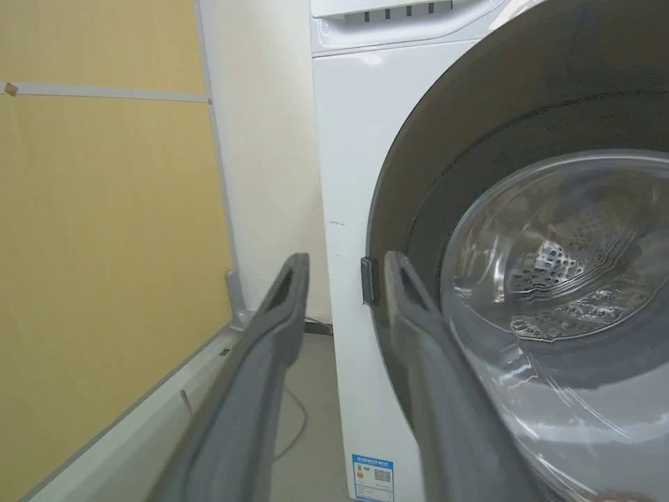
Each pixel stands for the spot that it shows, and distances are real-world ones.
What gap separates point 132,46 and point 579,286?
0.932 m

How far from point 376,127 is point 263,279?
2.896 ft

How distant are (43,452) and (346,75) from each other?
861 mm

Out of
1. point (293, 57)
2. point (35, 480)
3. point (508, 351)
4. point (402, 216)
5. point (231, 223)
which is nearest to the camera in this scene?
point (402, 216)

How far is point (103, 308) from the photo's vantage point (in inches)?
29.53

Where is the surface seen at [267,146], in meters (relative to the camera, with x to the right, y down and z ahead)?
(-0.196, -0.302, 0.992)

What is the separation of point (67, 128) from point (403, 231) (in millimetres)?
652

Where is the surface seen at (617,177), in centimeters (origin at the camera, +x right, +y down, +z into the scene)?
(30.0, -7.8, 33.6)

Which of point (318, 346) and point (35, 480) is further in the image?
point (318, 346)

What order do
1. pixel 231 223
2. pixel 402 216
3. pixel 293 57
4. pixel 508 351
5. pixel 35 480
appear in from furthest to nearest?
1. pixel 231 223
2. pixel 293 57
3. pixel 35 480
4. pixel 508 351
5. pixel 402 216

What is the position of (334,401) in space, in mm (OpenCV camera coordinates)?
(0, 388, 881)

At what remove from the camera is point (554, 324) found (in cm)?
42.6

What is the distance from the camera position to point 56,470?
2.239ft

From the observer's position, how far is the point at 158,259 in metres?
0.872

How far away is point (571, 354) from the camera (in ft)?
1.398

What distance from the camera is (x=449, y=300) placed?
0.432 meters

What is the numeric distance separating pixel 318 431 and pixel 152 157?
75.5cm

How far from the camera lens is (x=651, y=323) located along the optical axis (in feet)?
1.278

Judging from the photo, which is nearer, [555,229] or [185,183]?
[555,229]

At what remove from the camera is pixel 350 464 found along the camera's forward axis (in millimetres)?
578

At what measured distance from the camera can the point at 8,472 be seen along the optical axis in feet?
1.959

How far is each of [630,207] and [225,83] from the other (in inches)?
38.32

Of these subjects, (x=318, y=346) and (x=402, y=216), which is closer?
(x=402, y=216)
